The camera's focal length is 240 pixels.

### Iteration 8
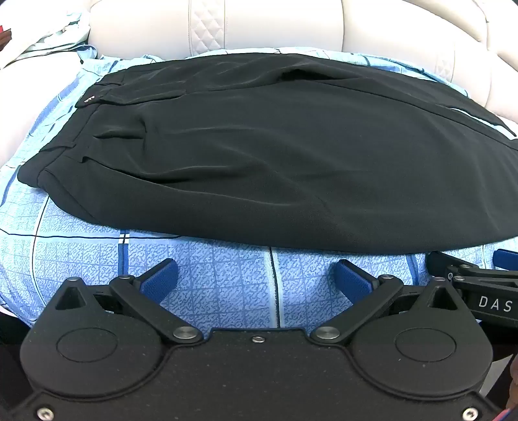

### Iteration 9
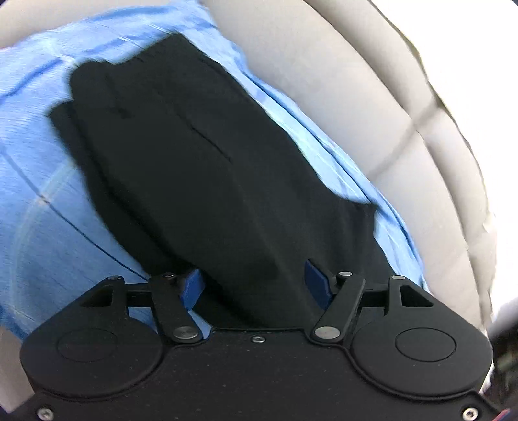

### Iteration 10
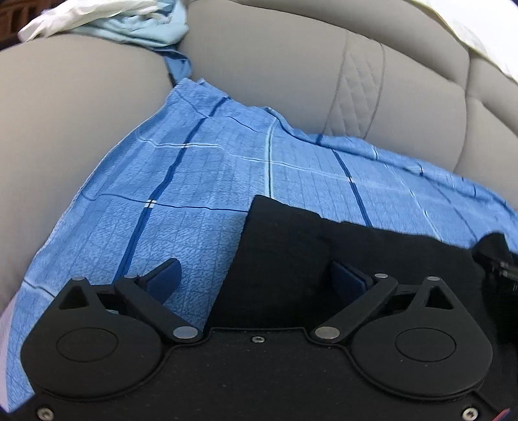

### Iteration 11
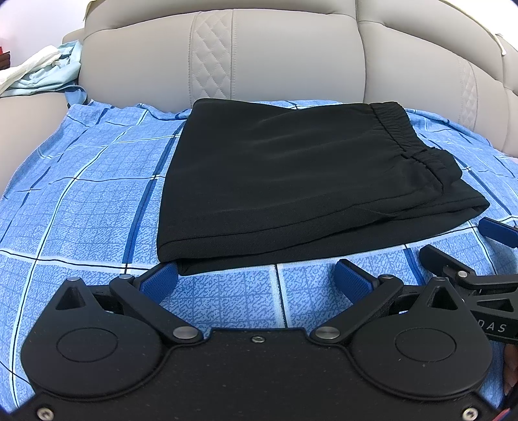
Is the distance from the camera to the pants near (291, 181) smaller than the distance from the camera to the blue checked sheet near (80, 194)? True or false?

True.

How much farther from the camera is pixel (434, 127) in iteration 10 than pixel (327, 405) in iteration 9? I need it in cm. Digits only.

39.0

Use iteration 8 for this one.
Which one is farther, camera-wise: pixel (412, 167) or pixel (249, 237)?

pixel (412, 167)

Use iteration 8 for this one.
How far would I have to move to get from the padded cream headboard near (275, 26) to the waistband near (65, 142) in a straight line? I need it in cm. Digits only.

50.9

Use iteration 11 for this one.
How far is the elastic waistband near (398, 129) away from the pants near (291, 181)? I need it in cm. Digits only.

16.9

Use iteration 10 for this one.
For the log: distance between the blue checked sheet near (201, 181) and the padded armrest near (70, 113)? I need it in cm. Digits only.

16.6

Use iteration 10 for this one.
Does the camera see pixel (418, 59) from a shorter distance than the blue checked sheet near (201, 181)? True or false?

False.

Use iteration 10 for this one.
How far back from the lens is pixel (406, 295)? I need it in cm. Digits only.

7.9

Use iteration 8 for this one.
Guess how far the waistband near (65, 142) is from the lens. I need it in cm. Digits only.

21.6

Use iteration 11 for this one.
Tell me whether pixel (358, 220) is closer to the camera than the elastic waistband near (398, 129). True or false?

True.

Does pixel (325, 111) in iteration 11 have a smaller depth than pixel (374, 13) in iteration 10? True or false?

True.

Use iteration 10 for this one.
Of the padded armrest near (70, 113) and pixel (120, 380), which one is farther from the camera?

padded armrest near (70, 113)

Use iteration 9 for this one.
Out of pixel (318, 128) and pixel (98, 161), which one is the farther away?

pixel (318, 128)

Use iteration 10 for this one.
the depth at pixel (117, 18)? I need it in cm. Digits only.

28.0

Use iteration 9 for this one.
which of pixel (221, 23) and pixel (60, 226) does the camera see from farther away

pixel (221, 23)

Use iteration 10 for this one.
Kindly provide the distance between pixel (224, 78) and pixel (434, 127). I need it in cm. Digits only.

46.5

